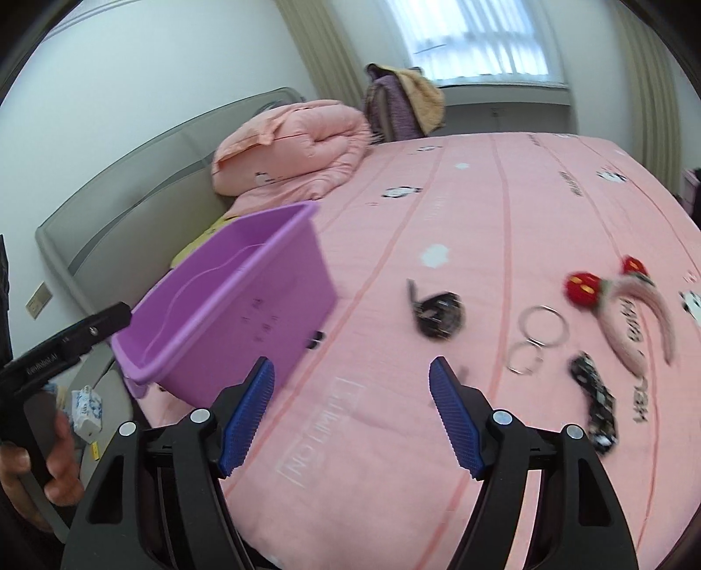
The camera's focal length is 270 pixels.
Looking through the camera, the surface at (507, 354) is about 0.300 meters away.
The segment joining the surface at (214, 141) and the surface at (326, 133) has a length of 0.673 meters.
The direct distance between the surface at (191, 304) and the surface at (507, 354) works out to 0.532 meters.
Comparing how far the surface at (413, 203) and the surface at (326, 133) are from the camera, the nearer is the surface at (413, 203).
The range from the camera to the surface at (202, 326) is 0.240 meters.
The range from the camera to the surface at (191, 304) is 0.450 meters.
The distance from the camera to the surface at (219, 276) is 0.502 meters.
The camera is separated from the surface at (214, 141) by 1.168 meters.
